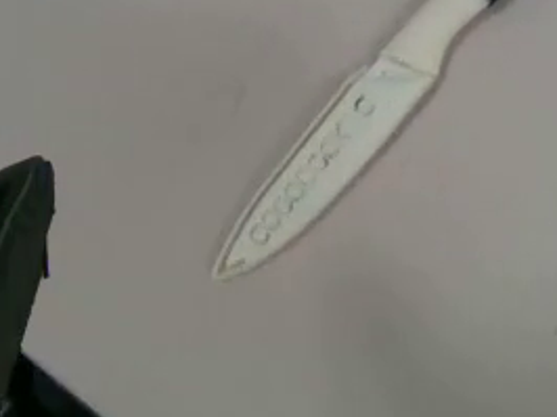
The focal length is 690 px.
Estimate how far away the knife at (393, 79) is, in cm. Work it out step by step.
Physical span ≈ 2.6 cm
Endpoints: (373, 62), (420, 103)
Apparent span = √((420 − 373)² + (103 − 62)²) = 62 px
Depth = focal length × physical span ÷ apparent span = 690 × 2.6 ÷ 62 = 28.9 cm
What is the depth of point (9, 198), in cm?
10.4
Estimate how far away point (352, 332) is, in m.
0.269
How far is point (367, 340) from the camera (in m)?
0.269
